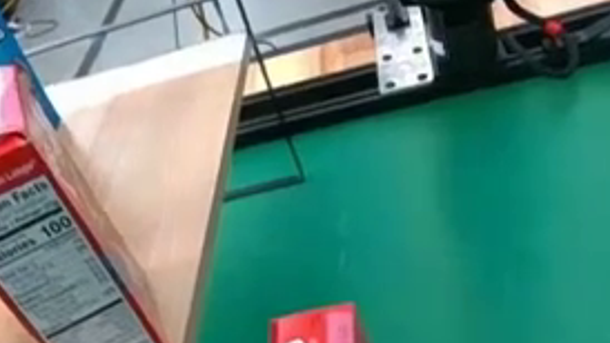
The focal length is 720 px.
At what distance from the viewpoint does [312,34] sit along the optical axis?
2.843 m

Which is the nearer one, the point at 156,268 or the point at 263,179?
the point at 156,268

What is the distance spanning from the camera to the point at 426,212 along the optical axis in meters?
0.560

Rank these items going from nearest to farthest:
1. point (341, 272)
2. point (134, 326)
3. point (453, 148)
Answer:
point (134, 326), point (341, 272), point (453, 148)

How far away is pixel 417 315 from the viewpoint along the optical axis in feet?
1.568

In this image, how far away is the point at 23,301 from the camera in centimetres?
26.3

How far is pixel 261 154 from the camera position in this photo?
2.262ft

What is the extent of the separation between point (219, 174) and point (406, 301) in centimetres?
16.5

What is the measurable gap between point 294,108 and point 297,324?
1.335ft

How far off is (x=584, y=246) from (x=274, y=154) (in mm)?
298

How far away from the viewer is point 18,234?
250 millimetres

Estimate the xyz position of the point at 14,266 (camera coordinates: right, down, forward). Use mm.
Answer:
(-106, 34, 255)

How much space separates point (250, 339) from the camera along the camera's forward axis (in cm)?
50.3

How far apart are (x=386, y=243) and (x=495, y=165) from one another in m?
0.112

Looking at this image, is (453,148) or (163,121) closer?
(163,121)

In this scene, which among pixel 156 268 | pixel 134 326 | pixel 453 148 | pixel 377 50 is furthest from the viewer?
pixel 377 50

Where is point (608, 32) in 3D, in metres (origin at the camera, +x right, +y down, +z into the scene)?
(0.256, -0.115, 0.640)

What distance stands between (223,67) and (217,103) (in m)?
0.050

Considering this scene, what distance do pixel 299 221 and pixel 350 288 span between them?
3.86 inches

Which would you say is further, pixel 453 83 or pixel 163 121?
pixel 453 83

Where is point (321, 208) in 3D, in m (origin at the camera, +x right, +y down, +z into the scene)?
(0.013, 0.032, 0.602)

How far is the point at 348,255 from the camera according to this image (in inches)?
21.53

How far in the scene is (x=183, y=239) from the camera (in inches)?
14.70
